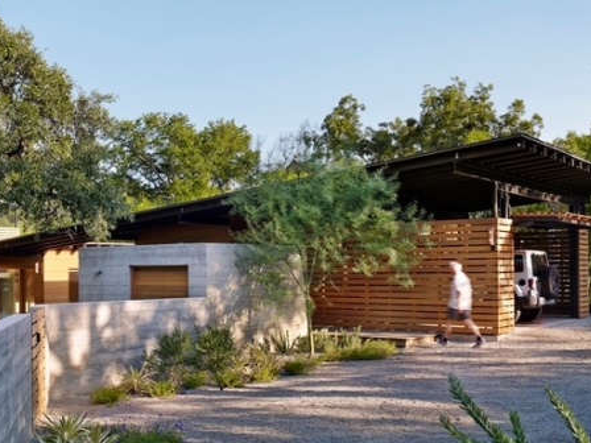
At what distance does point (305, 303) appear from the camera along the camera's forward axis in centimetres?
1689

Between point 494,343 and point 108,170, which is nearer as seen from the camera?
point 494,343

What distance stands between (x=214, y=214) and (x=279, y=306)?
15.4ft

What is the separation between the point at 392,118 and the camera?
41.6 meters

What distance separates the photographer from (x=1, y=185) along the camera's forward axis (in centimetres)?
1923

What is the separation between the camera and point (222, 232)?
70.6 ft

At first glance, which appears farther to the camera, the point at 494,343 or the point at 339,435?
the point at 494,343

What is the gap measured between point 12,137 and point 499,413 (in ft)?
53.4

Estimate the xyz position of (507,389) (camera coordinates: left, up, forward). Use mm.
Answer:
(-2923, -2323, 11316)

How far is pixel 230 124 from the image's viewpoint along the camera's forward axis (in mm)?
46976

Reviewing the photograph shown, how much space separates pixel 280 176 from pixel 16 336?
29.9ft

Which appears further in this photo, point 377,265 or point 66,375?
point 377,265

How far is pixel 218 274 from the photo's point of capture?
50.3ft

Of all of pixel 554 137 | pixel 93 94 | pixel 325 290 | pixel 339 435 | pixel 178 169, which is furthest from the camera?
pixel 178 169

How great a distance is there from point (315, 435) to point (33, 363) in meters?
3.38

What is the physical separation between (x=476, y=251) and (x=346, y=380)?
625 cm

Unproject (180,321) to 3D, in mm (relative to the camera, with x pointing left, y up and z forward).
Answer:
(1969, -1698, 13799)

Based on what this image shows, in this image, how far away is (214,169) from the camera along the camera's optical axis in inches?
1774

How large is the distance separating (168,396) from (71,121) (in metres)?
16.2

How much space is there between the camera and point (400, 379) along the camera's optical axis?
487 inches

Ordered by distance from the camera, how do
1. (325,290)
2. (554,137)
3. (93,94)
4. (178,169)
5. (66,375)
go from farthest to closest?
(178,169) → (554,137) → (93,94) → (325,290) → (66,375)

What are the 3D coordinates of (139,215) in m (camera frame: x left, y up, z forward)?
(4.00, 0.15, 20.62)

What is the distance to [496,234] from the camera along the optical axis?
1727cm
